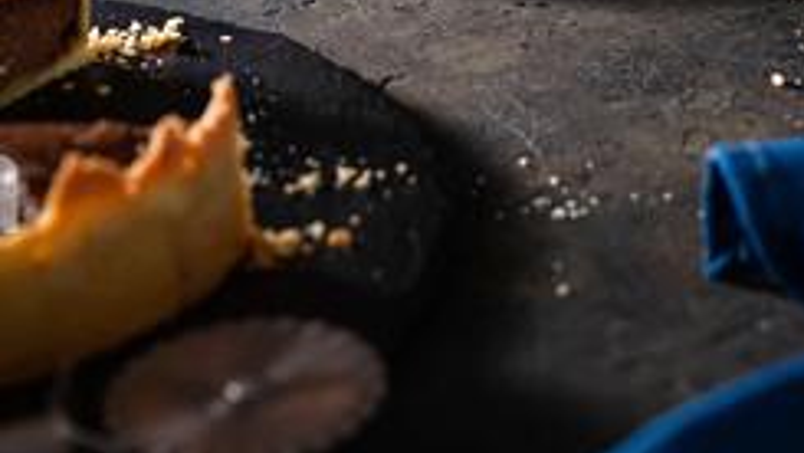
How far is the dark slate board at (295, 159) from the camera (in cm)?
79.3
